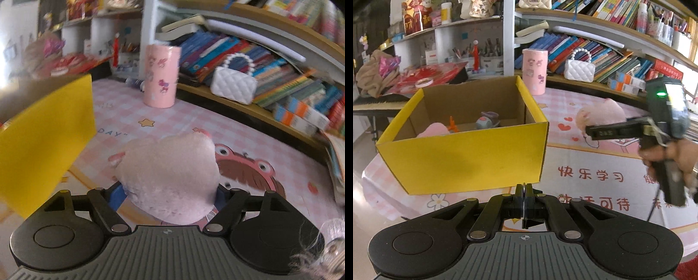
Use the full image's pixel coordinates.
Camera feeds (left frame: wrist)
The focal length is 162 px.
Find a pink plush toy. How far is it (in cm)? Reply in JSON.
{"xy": [170, 176], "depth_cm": 10.8}
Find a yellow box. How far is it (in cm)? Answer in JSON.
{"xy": [45, 137], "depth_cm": 15.5}
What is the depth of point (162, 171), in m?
0.110
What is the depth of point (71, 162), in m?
0.222
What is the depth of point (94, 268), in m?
0.033
